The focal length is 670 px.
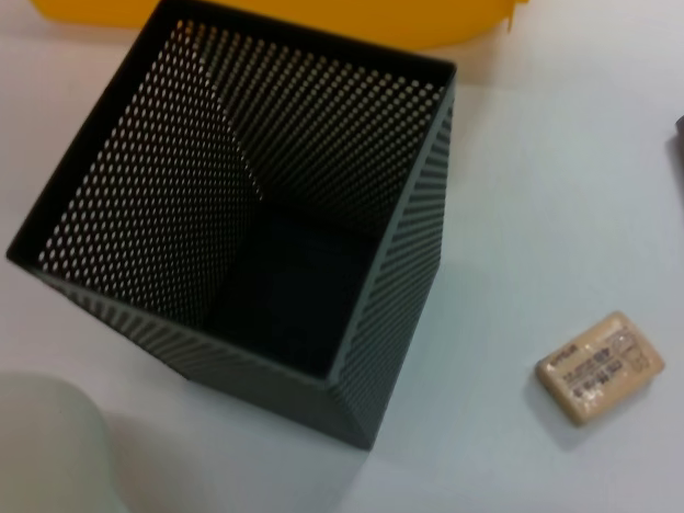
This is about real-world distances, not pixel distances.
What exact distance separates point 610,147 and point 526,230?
0.153 ft

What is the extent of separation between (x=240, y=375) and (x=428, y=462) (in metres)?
0.08

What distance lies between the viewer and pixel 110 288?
0.565ft

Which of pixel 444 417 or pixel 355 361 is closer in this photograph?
pixel 355 361

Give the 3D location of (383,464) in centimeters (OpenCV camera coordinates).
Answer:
(1.3, 6.8, 21.8)

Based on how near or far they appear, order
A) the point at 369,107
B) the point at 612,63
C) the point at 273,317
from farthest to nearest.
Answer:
1. the point at 612,63
2. the point at 273,317
3. the point at 369,107

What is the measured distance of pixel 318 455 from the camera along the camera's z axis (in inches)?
8.72

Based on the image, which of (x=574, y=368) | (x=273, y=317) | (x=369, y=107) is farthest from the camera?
(x=273, y=317)

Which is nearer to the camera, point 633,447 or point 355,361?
point 355,361

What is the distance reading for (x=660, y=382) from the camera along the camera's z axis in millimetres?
219

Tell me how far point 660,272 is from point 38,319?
225mm

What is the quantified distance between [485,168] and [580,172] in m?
0.03

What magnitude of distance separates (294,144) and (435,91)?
0.06 metres

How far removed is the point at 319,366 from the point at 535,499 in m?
0.08

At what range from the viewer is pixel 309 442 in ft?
0.73

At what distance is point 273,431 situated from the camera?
226 millimetres

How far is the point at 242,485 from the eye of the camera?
0.724ft

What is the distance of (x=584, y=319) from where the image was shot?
9.04 inches

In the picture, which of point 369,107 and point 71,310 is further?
point 71,310

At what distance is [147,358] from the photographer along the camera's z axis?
24.2 cm

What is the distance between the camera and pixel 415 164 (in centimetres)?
13.4

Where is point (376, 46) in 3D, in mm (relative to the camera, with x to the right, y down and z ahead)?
(7, -46, 146)

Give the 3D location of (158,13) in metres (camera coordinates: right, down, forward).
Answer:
(-0.043, -0.057, 0.156)
